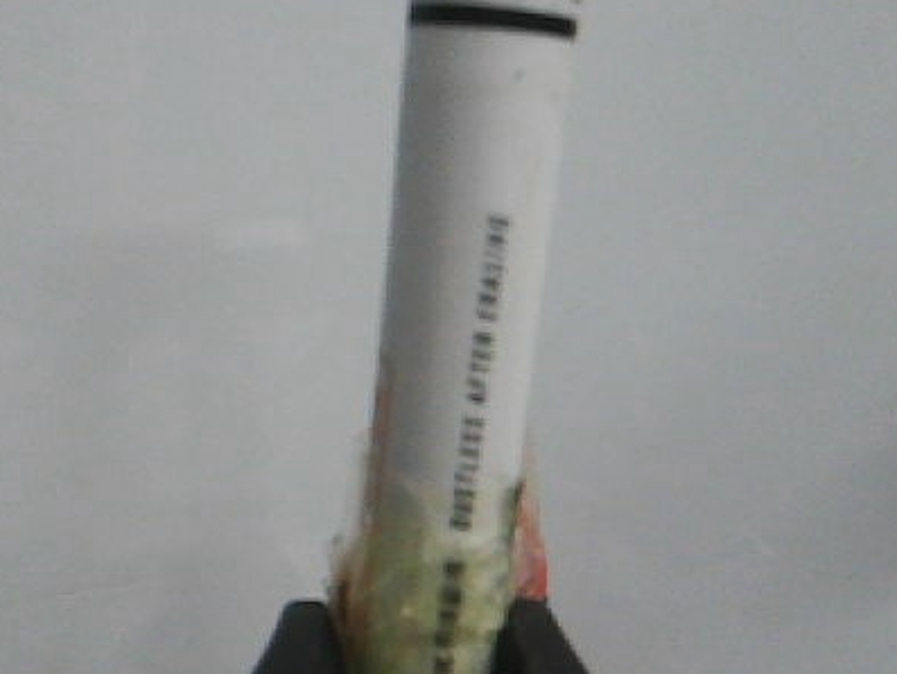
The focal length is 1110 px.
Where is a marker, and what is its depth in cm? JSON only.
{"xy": [425, 577], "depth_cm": 9.9}
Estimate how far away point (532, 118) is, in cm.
9.1
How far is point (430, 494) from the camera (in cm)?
9.8
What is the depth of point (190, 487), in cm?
20.2
